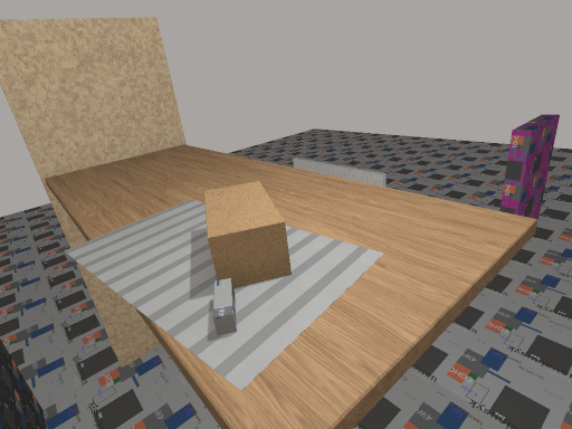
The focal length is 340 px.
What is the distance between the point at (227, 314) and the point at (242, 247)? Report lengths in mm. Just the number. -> 97
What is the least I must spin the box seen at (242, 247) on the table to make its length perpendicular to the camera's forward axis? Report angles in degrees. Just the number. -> 76
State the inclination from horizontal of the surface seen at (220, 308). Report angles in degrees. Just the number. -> 0
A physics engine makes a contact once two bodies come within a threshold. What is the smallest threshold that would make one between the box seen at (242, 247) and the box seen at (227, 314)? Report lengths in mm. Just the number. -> 11
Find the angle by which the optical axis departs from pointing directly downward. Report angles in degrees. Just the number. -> 66
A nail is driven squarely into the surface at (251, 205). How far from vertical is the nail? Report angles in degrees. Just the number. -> 0
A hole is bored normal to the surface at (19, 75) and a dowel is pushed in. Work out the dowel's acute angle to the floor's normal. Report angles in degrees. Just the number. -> 90
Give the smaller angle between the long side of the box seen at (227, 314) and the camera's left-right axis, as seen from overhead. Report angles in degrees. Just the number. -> 80
